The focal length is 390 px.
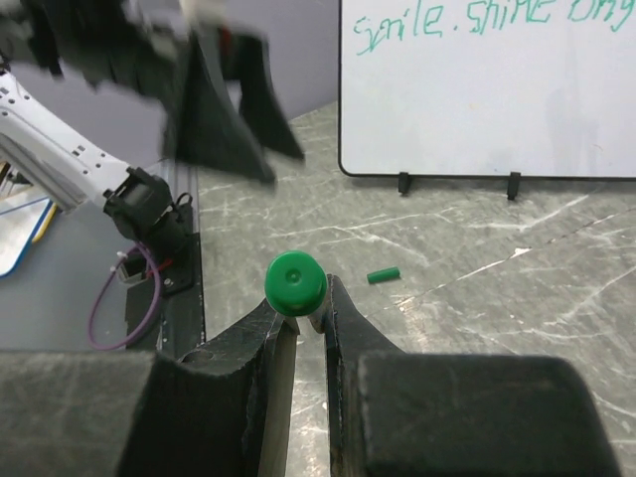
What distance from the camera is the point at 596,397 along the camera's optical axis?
0.357m

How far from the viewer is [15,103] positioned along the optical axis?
49.3 centimetres

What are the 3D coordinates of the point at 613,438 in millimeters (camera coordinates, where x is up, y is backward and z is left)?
(-176, -336, -251)

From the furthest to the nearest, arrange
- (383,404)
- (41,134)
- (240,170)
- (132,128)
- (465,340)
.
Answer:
(132,128) > (41,134) > (465,340) > (240,170) > (383,404)

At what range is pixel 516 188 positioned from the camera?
517 millimetres

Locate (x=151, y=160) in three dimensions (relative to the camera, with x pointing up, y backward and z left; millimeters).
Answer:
(168, -863, 386)

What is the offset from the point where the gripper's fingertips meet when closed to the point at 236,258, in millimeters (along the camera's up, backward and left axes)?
(-17, -457, 133)

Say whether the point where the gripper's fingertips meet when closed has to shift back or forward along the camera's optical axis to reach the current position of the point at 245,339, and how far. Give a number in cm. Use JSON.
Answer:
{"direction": "back", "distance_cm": 6.2}

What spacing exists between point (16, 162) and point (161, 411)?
3.053 feet

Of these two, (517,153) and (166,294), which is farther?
(166,294)

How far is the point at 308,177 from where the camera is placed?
0.687m

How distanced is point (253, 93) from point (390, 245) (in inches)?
10.88

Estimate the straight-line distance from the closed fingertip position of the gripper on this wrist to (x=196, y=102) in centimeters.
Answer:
19.1

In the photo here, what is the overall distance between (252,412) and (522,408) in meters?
0.044

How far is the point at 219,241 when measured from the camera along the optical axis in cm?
64.4

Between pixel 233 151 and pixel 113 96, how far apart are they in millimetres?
620

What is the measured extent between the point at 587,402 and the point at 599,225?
1.766 ft

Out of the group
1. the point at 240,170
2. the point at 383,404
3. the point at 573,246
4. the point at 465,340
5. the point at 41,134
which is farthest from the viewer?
the point at 41,134

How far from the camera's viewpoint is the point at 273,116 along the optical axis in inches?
14.58

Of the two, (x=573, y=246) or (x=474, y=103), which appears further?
(x=474, y=103)

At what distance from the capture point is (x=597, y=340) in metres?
0.388

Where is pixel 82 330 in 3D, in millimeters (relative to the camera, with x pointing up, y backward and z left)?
(-145, -597, 374)

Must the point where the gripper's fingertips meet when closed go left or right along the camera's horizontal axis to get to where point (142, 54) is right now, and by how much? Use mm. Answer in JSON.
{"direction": "left", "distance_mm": 135}

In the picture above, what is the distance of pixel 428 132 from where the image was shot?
22.03 inches

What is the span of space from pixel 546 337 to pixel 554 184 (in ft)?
0.753

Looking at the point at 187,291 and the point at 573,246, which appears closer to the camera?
the point at 573,246

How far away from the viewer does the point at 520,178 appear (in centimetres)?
51.3
